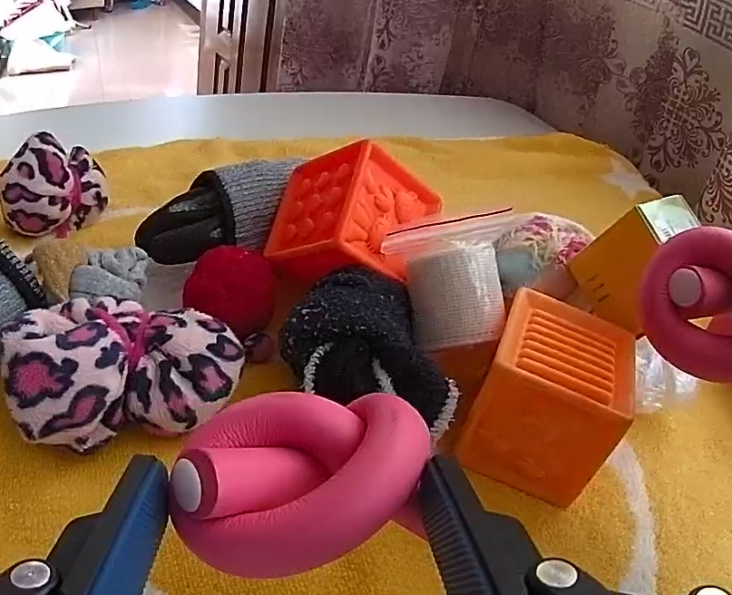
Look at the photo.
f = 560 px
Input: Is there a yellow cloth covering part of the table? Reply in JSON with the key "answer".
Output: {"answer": "yes"}
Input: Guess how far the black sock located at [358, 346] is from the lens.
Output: 19.7 centimeters
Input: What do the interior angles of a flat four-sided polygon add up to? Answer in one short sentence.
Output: They add up to 360 degrees.
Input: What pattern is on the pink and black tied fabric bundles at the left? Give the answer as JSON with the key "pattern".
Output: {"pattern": "leopard print"}
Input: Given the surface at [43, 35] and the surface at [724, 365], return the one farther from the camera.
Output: the surface at [43, 35]
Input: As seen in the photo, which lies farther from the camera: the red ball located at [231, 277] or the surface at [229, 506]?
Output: the red ball located at [231, 277]
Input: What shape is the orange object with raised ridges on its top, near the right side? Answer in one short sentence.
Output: It is shaped like a cube.
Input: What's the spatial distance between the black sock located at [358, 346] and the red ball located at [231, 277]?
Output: 6.5 centimeters
